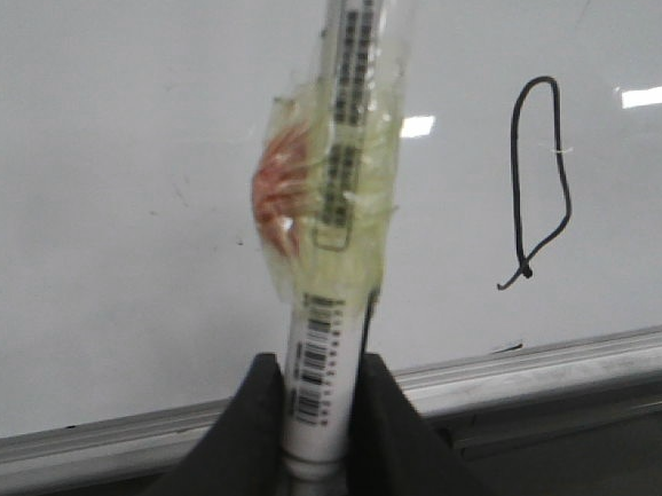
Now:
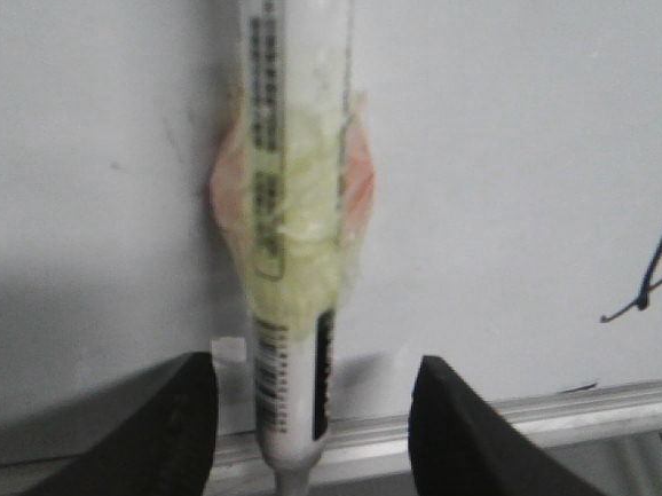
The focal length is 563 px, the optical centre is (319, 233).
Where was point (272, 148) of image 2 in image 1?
moved
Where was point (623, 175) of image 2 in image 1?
[461, 180]
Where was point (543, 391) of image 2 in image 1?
[478, 353]
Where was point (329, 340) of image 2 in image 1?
moved
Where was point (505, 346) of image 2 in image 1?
[430, 315]
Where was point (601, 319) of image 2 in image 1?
[498, 286]
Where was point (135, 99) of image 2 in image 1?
[157, 175]
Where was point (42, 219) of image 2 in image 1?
[117, 249]
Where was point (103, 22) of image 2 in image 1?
[138, 141]
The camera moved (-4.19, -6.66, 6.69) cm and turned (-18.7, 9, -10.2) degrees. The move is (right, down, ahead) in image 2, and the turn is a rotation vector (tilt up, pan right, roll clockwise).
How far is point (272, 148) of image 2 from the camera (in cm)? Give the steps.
In image 1: it moved, so can't triangulate
Depth ≈ 8.3 cm
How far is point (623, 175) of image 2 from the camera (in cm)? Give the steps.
In image 1: (461, 180)
Lens distortion: small
Corrected for the turn = (461, 180) rotated by (18.7, -9, 10.2) degrees = (402, 7)
Shift in x = 402 − 623 = -221 px
Pixels from centre = 402 − 319 = 83 px
Depth = (focal length × move right − pixels from centre × move ahead) ÷ shift = (563 × (-4.19) − 83 × 6.69) ÷ (-221) = (-2358.97 − 555.27) ÷ (-221) = -2914.24 ÷ (-221) = 13.2 cm
